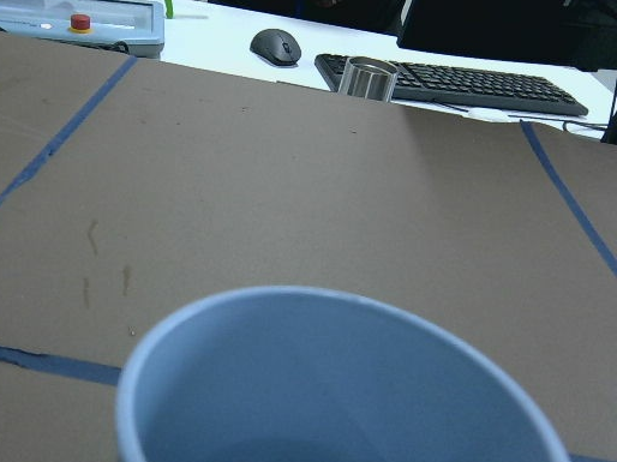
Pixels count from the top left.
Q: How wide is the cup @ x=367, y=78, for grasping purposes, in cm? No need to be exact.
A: 6 cm.
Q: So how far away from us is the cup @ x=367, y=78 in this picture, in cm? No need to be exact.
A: 65 cm.
